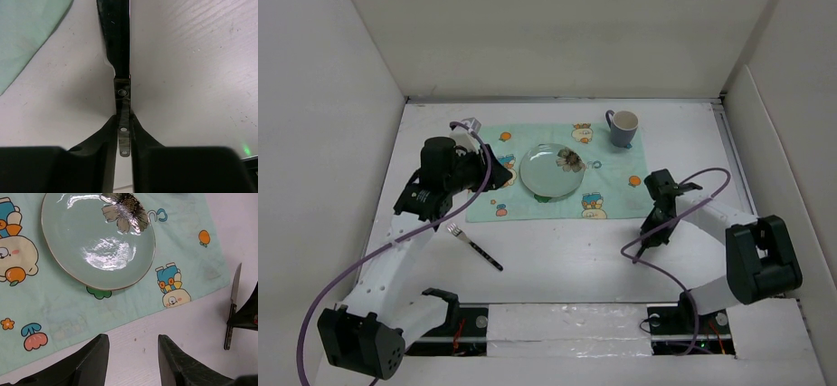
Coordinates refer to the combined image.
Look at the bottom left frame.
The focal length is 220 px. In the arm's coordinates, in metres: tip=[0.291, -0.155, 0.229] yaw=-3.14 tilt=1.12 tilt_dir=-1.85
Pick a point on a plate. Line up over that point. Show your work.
Plate: at (98, 231)
Going straight down, the gripper lands at: (66, 345)
Gap right in the image: about 0.042 m
Gap up in the image: about 0.193 m
Image right, in the arm's axes = (cos(yaw), sin(yaw)) = (cos(-3.14), sin(-3.14)) = (-1.000, -0.002)
Image up, in the arm's axes = (-sin(yaw), cos(yaw)) = (0.002, -1.000)
Move = gap right * image right + gap up * image up = 0.042 * (-1.000, -0.002) + 0.193 * (0.002, -1.000) = (-0.042, -0.193) m
Goal = tip + move = (0.291, -0.155) + (-0.042, -0.193) = (0.249, -0.348) m
Distance to move = sqrt((-0.042)^2 + (-0.193)^2) = 0.198 m
Lined up to begin with (within 0.02 m)? 0.198 >= 0.02, so no
